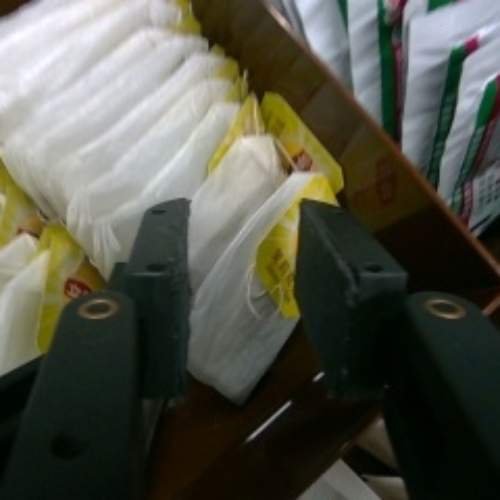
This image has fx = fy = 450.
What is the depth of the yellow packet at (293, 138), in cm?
11.9
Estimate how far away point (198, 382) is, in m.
0.121
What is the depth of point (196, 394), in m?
0.121
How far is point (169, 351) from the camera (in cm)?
7.1
